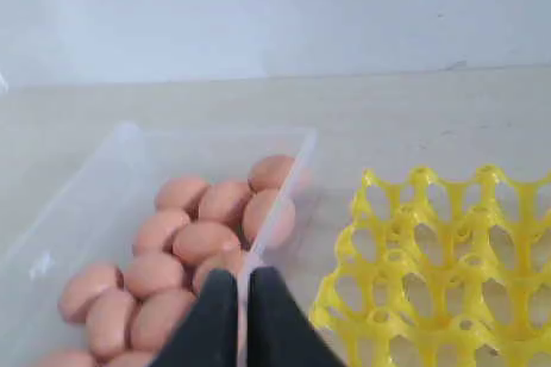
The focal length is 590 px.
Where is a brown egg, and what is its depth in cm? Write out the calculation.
Location: (158, 317)
Edge pixels: (136, 348), (178, 289)
Apparent span = √((178 − 136)² + (348 − 289)²) = 72 px
True span ≈ 5.1 cm
Depth = focal length × true span / apparent span = 590 × 5.1 / 72 = 41.8 cm
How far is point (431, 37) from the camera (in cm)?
64.7
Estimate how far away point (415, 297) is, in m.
0.419
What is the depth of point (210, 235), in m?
0.488
